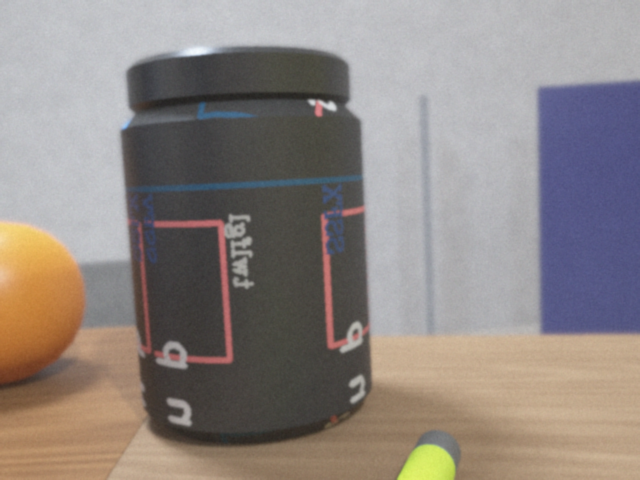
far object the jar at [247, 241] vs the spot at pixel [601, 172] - the spot at pixel [601, 172]
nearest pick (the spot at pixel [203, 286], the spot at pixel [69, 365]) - the spot at pixel [203, 286]
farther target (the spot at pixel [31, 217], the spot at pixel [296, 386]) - the spot at pixel [31, 217]
